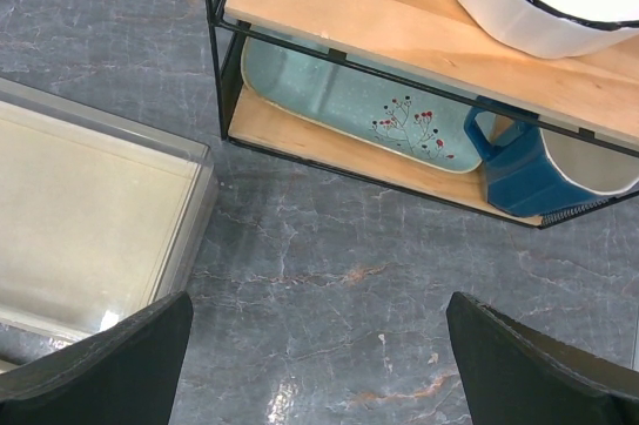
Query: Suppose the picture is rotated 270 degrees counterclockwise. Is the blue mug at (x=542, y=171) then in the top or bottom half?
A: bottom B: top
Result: A: bottom
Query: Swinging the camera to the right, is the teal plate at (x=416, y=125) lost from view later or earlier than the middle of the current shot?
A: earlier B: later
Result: B: later
